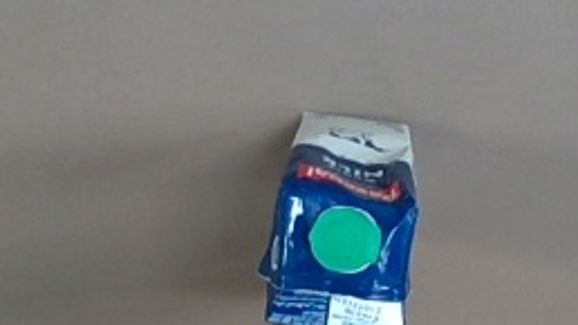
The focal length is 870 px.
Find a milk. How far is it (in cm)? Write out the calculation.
Position in the image: (341, 227)
Endpoints: (275, 218), (413, 234)
Size in pixels = √((413 - 275)² + (234 - 218)²) = 139 px
True size ≈ 6.9 cm
Distance from the camera = focal length · true size / size in pixels = 870 · 6.9 / 139 = 43.2 cm
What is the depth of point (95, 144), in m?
0.614
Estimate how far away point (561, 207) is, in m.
0.628
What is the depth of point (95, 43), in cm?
60.0
